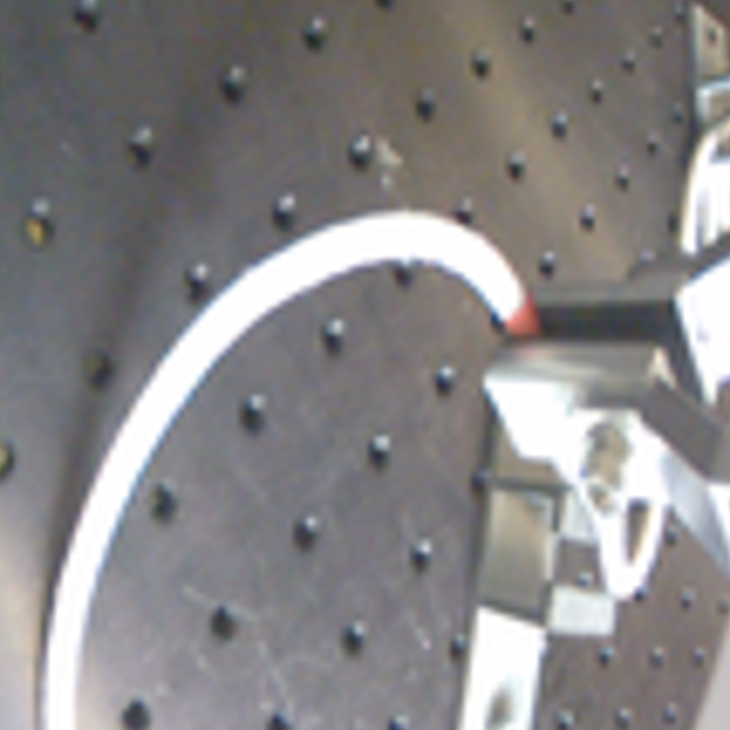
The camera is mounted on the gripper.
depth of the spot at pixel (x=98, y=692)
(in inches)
5.3 in from the camera.
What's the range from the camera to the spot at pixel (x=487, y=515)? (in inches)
Depth: 7.7 in.
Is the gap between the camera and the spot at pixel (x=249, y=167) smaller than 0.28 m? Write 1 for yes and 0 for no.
1
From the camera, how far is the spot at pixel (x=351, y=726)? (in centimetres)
Its depth is about 17.1 cm.
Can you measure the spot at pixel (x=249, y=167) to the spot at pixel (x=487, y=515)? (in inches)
Estimated: 3.7 in.
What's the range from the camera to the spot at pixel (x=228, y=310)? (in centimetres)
Estimated at 12.4 cm.
